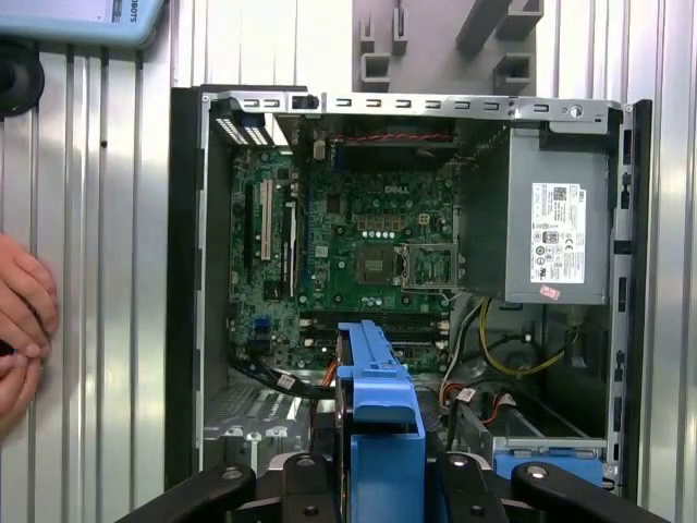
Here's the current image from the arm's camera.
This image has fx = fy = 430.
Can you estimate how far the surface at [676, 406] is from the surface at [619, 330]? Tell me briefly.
Between the surface at [619, 330] and the surface at [676, 406], the distance is 271 millimeters.
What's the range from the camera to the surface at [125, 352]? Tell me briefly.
The surface at [125, 352] sits 498 millimeters from the camera.
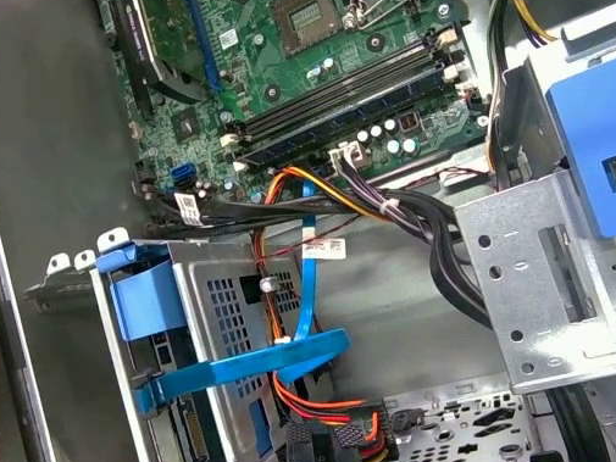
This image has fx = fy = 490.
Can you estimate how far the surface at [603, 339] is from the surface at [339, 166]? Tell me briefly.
Between the surface at [339, 166] and the surface at [603, 339], the distance is 175 millimeters.
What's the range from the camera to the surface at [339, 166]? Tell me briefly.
The surface at [339, 166] sits 286 millimeters from the camera.
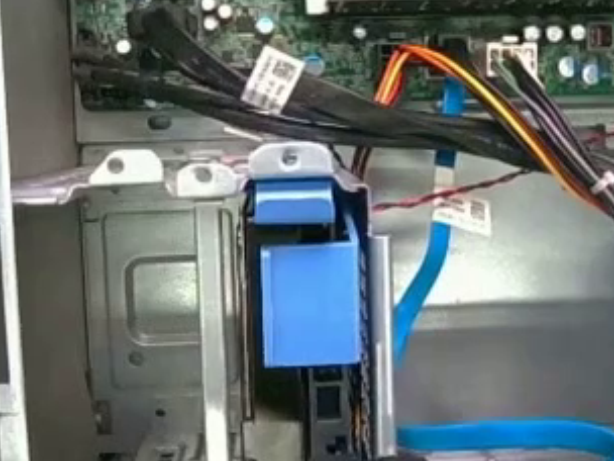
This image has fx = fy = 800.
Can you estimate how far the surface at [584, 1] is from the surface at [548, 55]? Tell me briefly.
Between the surface at [548, 55] and the surface at [584, 1], the distance is 24 millimeters.
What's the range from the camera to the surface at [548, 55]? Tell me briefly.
The surface at [548, 55] sits 307 millimeters from the camera.
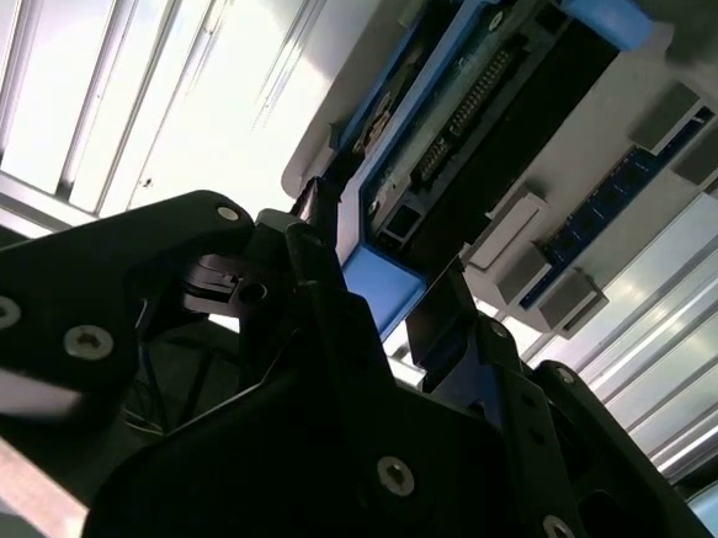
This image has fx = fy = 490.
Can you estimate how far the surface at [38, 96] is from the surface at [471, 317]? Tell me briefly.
Between the surface at [471, 317] and the surface at [38, 96], the distance is 260 millimeters.
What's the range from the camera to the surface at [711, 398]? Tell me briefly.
The surface at [711, 398] sits 377 millimeters from the camera.
